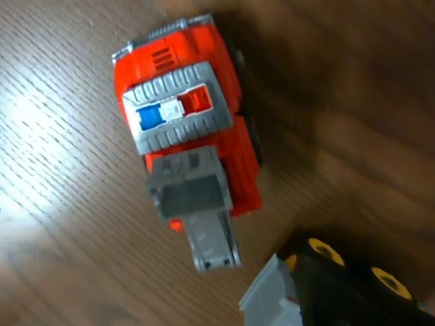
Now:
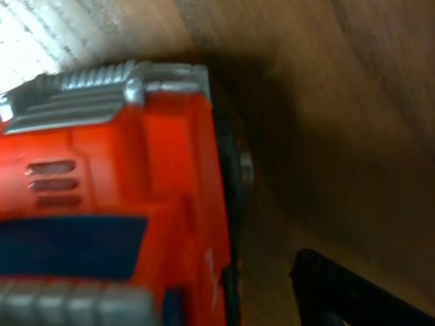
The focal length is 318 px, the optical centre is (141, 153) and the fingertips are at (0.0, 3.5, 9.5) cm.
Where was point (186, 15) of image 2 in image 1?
[194, 0]
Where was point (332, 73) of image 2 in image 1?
[270, 9]
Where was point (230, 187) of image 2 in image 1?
[234, 62]
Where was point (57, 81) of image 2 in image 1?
[145, 36]
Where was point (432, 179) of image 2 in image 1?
[337, 51]
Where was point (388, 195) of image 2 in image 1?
[319, 66]
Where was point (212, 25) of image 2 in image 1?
[208, 1]
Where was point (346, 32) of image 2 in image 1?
out of view
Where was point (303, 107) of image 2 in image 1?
[261, 29]
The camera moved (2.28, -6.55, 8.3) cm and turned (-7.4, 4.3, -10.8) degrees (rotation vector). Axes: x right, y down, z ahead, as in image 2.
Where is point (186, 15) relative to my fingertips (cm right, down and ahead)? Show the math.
In image 1: (194, 0)
Lens distortion: small
Corrected for the turn = (194, 0) rotated by (7.4, -4.3, 10.8) degrees = (206, -40)
Shift in y = -40 - 15 = -55 px
Pixels from centre = -40 - 153 = -193 px
Depth = (focal length · move down - pixels from centre · move ahead) / shift = (318 · (-6.55) - (-193) · 8.3) / (-55) = (-2082.9 - (-1601.9)) / (-55) = -481 / (-55) = 8.7 cm
Right of the camera = (x - centre x) · depth / focal length = (186 - 141) · 8.7 / 318 = 1.2 cm
Down from the camera = (y - centre y) · depth / focal length = (15 - 153) · 8.7 / 318 = -3.8 cm
Offset = (right, down, depth) - fingertips = (1.2, -3.8, 8.7) - (0.0, 3.5, 9.5) = (1.2, -7.3, -0.8) cm
If I closed now, would that point be between the fingertips? no
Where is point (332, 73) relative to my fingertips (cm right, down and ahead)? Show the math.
In image 1: (270, 9)
Lens distortion: small
Corrected for the turn = (270, 9) rotated by (7.4, -4.3, 10.8) degrees = (279, -12)
Shift in y = -12 - 73 = -85 px
Pixels from centre = -12 - 153 = -165 px
Depth = (focal length · move down - pixels from centre · move ahead) / shift = (318 · (-6.55) - (-165) · 8.3) / (-85) = (-2082.9 - (-1369.5)) / (-85) = -713.4 / (-85) = 8.4 cm
Right of the camera = (x - centre x) · depth / focal length = (332 - 141) · 8.4 / 318 = 5.0 cm
Down from the camera = (y - centre y) · depth / focal length = (73 - 153) · 8.4 / 318 = -2.1 cm
Offset = (right, down, depth) - fingertips = (5.0, -2.1, 8.4) - (0.0, 3.5, 9.5) = (5.0, -5.6, -1.1) cm
If I closed now, would that point be between the fingertips? no
